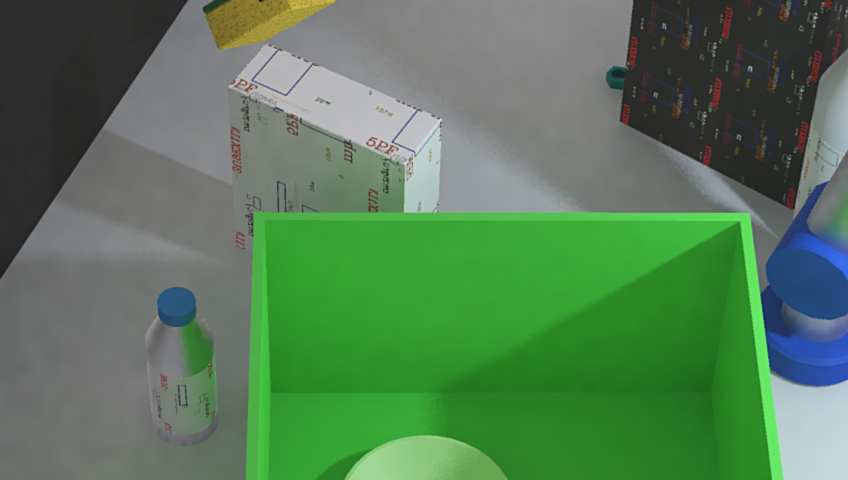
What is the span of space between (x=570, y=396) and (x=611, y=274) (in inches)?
6.08

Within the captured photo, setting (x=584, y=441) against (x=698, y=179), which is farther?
(x=698, y=179)

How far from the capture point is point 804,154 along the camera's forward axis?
2.305 m

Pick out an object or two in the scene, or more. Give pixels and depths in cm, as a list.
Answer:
- nut (616, 73): 245.6 cm

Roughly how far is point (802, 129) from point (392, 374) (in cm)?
41.2

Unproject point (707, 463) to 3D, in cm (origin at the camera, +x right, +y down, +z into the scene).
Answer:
(23.0, 18.1, 217.5)

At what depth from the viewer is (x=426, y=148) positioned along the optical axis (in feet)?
7.038

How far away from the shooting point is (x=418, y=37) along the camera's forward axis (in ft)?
8.161

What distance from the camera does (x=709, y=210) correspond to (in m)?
2.357

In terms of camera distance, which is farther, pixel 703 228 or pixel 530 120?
pixel 530 120

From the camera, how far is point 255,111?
217.0cm

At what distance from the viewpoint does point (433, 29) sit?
2.495 m

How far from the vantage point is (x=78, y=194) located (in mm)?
2353

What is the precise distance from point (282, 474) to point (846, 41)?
0.595 meters

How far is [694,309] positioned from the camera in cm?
213.8

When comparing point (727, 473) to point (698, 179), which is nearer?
point (727, 473)

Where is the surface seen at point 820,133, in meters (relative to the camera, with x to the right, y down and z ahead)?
(0.326, -0.088, 2.209)

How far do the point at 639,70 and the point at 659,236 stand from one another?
326 millimetres
